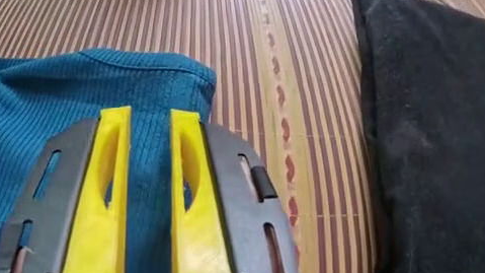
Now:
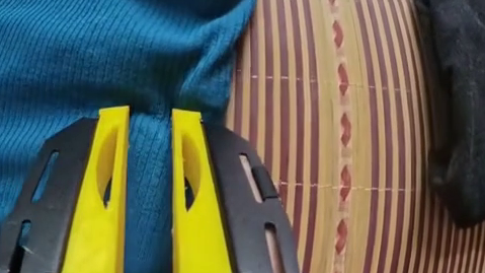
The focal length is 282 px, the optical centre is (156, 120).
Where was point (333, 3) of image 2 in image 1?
[287, 139]
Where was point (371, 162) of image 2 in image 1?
out of view
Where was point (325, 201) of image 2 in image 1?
out of view
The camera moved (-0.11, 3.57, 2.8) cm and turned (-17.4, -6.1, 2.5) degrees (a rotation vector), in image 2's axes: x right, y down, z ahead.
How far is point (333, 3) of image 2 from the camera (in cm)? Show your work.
Match in image 1: (287, 139)
Lens distortion: too large to triangulate
Estimated depth ≈ 19.7 cm
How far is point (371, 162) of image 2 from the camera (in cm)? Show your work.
Match in image 1: out of view, so can't triangulate
Estimated depth ≈ 16.8 cm
